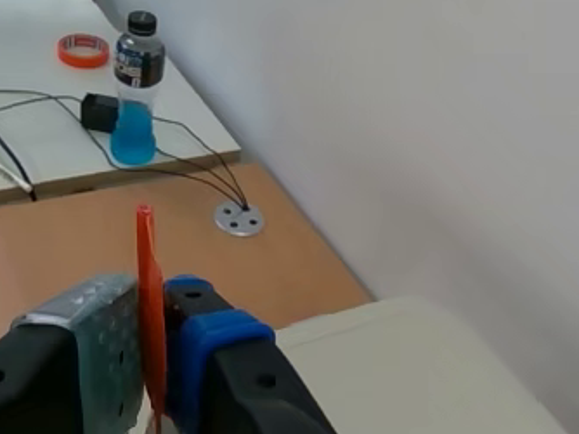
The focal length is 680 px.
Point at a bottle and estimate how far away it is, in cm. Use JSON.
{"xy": [143, 54], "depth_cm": 91.5}
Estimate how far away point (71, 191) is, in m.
1.008
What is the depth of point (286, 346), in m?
0.559
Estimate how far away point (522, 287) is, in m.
0.682
